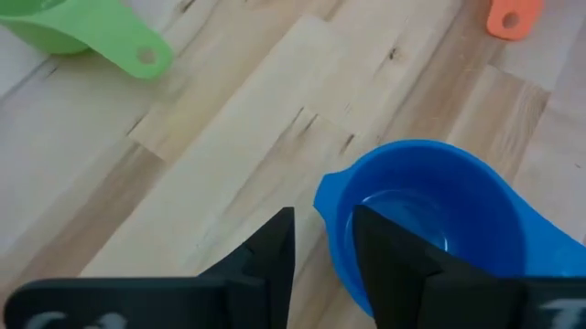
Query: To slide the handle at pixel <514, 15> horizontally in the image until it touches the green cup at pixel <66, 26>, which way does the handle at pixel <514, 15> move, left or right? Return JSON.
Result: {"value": "left"}
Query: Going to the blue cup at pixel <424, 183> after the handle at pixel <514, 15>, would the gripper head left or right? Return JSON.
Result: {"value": "left"}
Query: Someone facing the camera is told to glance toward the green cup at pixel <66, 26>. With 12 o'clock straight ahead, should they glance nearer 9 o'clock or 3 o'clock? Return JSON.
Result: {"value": "3 o'clock"}
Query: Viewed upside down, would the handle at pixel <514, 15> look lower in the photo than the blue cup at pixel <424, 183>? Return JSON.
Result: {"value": "yes"}
